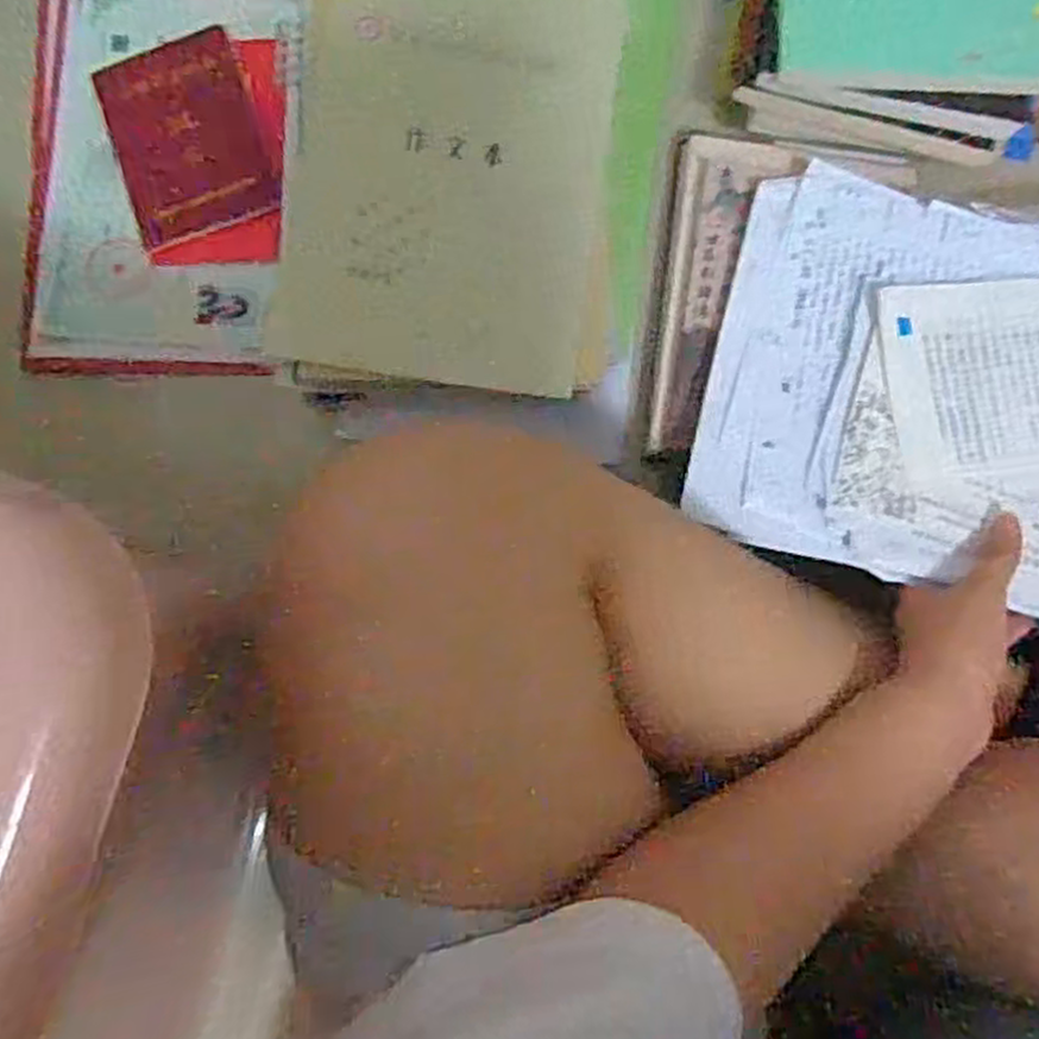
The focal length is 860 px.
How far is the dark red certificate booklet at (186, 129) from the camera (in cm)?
57.3
